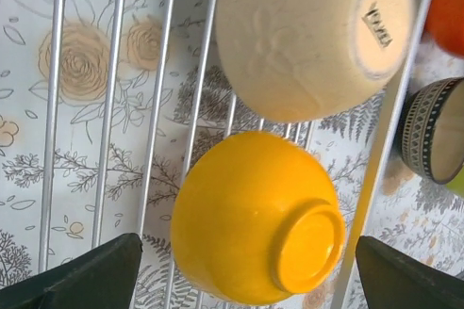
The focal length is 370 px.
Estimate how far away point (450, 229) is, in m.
0.626
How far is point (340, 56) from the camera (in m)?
0.167
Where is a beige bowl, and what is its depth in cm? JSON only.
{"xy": [311, 40], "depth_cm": 16.6}
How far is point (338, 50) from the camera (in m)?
0.165
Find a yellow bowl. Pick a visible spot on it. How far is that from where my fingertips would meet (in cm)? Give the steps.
Where the fingertips would meet: pixel (247, 243), depth ~ 14.9 cm
Yellow bowl: pixel (256, 227), depth ~ 18.5 cm
Forward = object depth - fingertip depth = 18.5 - 14.9 = 3.6 cm
Right of the fingertips ~ 0.4 cm
Down from the fingertips ~ -0.4 cm
Total distance = sqrt(forward**2 + right**2 + down**2) = sqrt(3.6**2 + 0.4**2 + (-0.4)**2) = 3.6 cm
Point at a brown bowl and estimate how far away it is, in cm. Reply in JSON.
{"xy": [454, 120], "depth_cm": 41.4}
